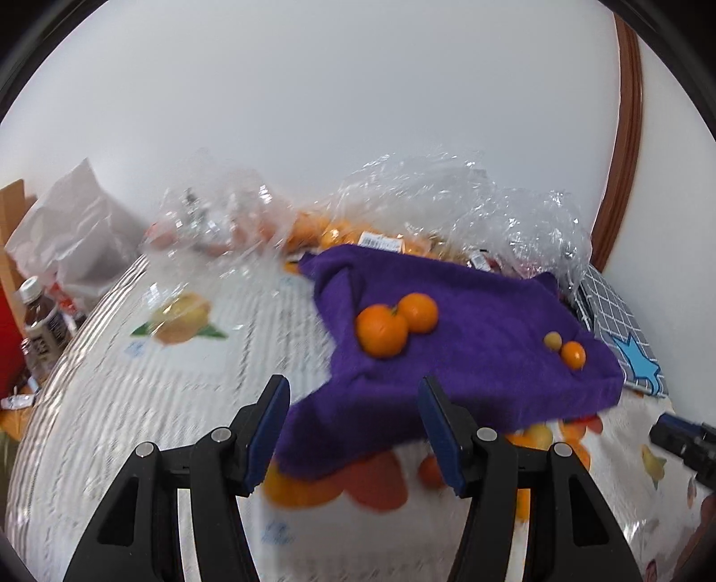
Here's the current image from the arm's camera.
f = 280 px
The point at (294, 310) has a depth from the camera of 255 mm.
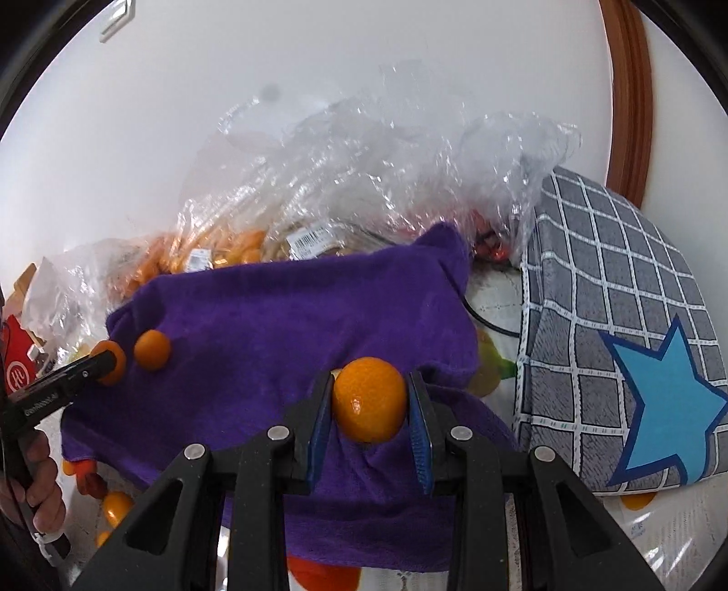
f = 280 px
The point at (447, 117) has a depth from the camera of 185 mm.
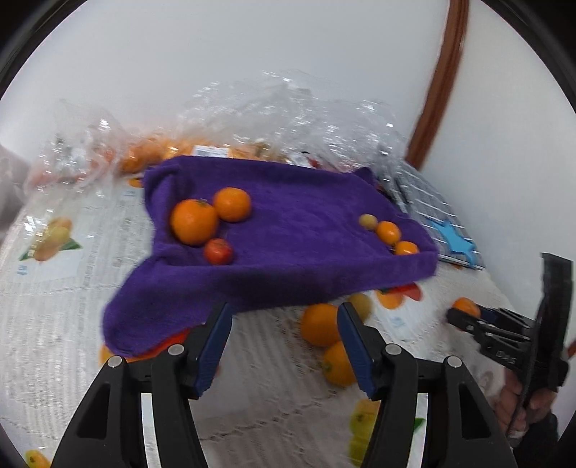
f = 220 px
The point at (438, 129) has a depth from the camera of 531 mm.
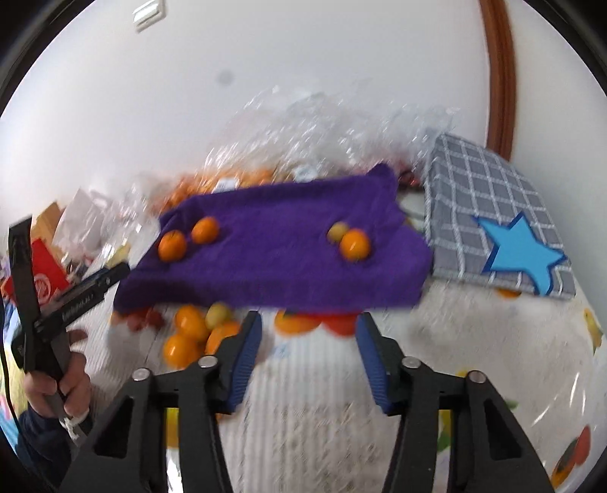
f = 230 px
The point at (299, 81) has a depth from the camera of 385 mm.
